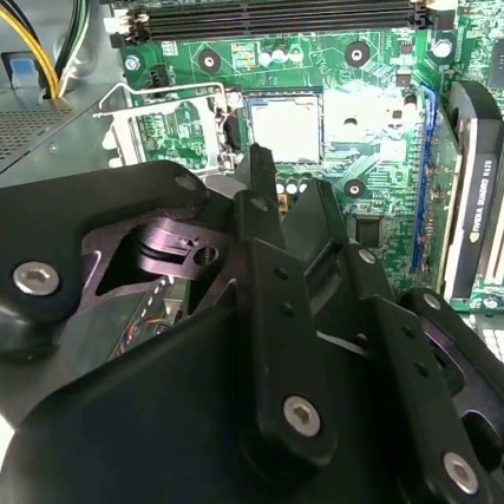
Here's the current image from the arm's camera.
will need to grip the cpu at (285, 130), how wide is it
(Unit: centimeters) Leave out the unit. 4.0
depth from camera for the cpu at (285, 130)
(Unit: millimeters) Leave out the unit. 250
